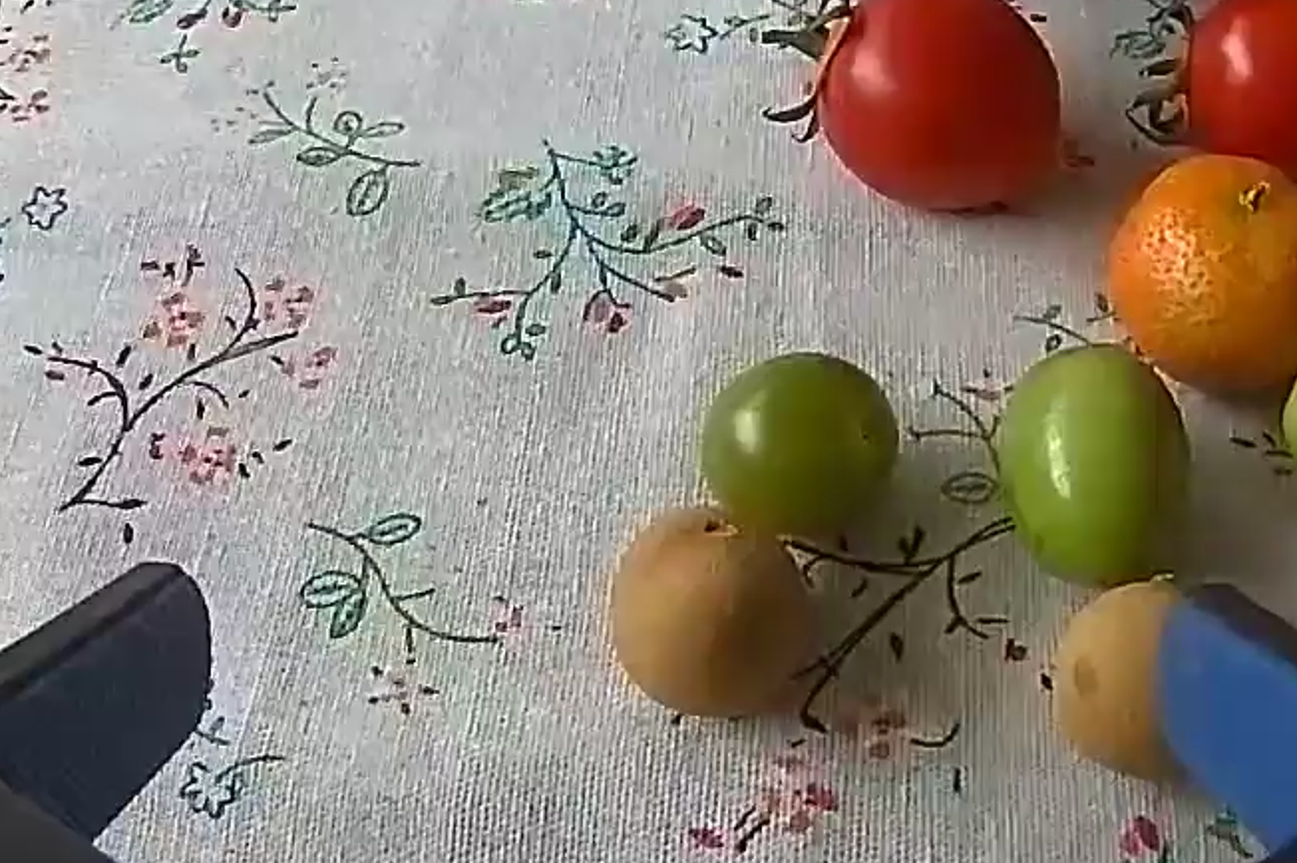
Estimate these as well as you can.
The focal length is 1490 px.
Q: If a cursor that belongs on the small brown fruit at x=711, y=613 sat on the red tomato at x=1286, y=76 instead, which way would it be off, left or right?
A: left
B: right
A: B
Q: If the photo were rotated 180 degrees, which side of the small brown fruit at x=711, y=613 would the red tomato at x=1286, y=76 be on, right or left?
A: right
B: left
A: B
